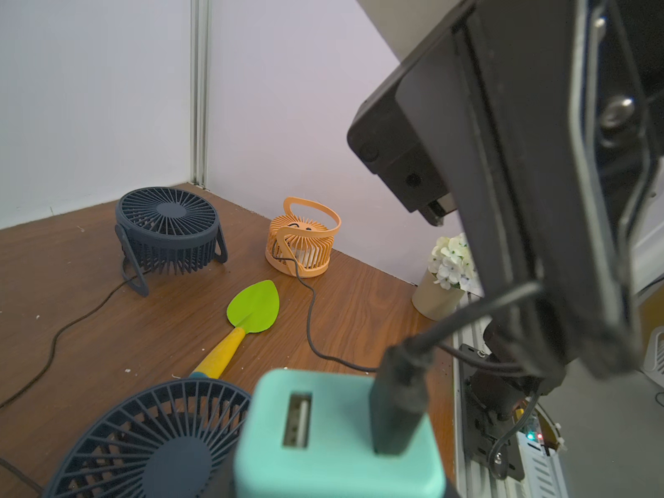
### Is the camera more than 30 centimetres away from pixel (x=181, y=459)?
no

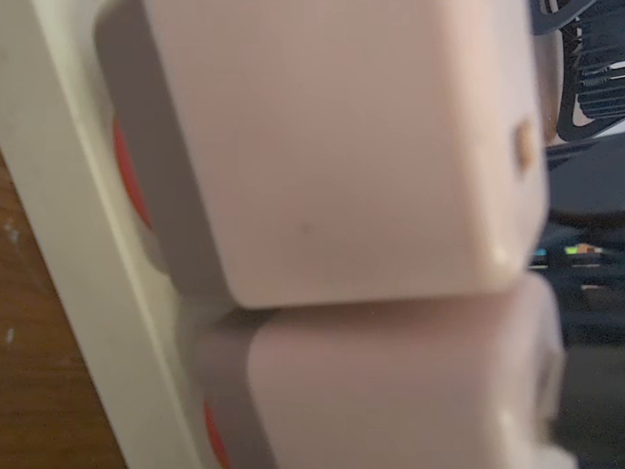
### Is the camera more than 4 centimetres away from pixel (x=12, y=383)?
yes

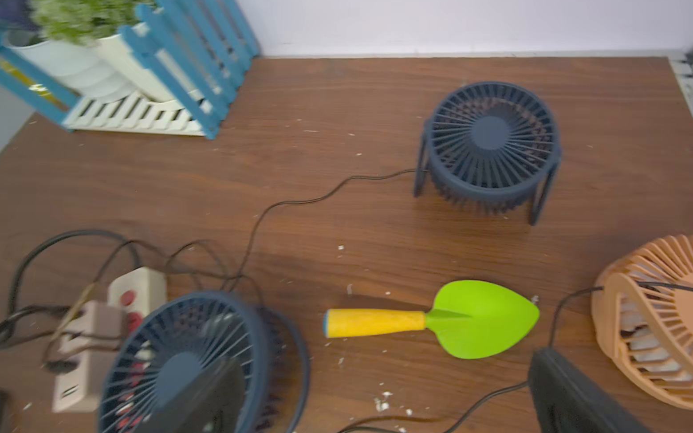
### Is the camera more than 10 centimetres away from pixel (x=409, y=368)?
yes

